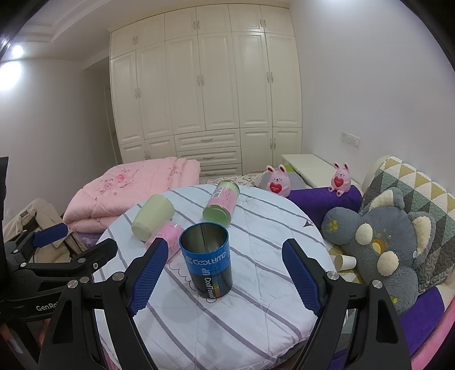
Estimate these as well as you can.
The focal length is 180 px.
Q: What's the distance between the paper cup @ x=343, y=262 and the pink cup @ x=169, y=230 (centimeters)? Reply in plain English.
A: The actual distance between the paper cup @ x=343, y=262 and the pink cup @ x=169, y=230 is close to 66.1 cm.
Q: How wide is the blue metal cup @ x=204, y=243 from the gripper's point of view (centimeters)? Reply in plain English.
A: The blue metal cup @ x=204, y=243 is approximately 5.9 cm in width.
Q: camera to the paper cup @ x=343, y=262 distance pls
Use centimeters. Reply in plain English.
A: In this image, the depth of the paper cup @ x=343, y=262 is roughly 54.8 cm.
